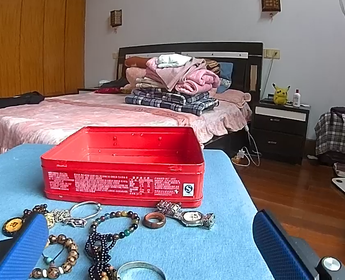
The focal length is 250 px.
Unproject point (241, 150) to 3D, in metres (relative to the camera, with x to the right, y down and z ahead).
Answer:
(0.579, 0.089, 2.079)

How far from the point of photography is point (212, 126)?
1.71 metres

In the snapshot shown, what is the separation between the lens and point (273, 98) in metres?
2.29

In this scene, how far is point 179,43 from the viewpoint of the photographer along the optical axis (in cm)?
278.4

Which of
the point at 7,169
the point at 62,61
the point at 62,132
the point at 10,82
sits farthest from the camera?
the point at 62,61

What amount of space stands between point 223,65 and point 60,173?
92.65 inches

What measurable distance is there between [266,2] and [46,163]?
99.34 inches

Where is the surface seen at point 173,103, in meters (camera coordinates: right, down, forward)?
(0.004, -0.235, 1.601)

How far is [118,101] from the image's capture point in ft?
6.48

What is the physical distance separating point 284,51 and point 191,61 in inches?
47.61

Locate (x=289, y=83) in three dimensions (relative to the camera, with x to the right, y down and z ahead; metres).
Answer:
(1.149, -0.538, 2.241)

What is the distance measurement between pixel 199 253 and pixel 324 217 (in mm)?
1275

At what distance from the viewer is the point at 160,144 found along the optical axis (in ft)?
1.85

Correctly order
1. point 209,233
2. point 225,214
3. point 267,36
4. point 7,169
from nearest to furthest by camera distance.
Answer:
point 209,233 → point 225,214 → point 7,169 → point 267,36

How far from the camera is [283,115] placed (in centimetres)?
196.6

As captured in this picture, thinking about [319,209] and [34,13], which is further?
[34,13]

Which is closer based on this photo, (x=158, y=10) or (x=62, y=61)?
(x=158, y=10)

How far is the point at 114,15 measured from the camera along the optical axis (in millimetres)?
3206

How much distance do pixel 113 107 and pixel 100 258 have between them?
4.753 ft

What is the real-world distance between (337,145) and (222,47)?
1505mm

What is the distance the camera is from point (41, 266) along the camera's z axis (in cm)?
21.5

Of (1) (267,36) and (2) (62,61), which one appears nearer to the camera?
(1) (267,36)

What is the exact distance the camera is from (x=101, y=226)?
0.992ft
